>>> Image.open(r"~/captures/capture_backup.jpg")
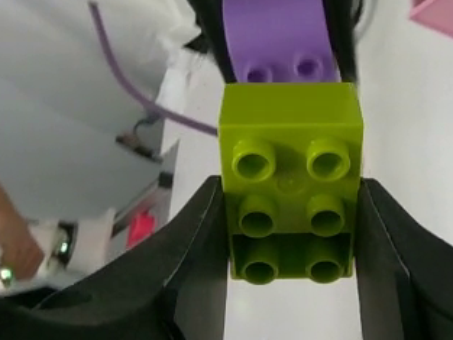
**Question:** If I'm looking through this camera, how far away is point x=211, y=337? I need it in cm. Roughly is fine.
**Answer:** 11 centimeters

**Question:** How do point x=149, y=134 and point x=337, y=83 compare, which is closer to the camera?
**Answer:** point x=337, y=83

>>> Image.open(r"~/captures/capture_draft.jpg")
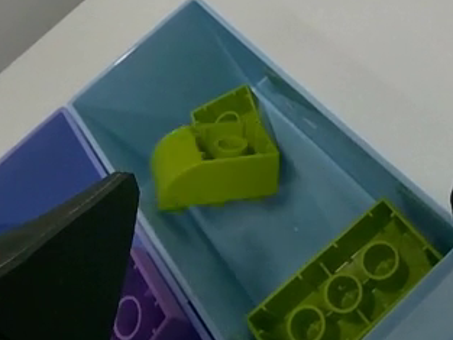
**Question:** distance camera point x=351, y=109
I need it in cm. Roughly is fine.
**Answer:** 27 centimeters

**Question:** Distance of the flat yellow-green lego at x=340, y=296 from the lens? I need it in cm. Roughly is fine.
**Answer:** 19 centimeters

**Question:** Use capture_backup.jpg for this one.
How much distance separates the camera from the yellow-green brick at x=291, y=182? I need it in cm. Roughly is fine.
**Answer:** 13 centimeters

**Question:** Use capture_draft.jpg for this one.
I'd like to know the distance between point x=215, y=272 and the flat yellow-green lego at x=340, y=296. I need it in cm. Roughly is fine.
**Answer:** 5 centimeters

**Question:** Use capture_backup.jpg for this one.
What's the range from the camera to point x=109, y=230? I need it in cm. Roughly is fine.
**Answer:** 123 centimeters

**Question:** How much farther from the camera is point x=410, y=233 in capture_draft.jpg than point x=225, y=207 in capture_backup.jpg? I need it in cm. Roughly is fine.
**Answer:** 6 centimeters

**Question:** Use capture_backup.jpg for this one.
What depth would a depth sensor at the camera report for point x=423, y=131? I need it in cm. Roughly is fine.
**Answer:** 45 centimeters

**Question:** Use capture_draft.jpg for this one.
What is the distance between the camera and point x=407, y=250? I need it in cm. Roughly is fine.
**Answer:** 19 centimeters

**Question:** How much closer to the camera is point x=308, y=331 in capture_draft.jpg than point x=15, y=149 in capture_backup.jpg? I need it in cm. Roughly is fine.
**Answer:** 153 centimeters

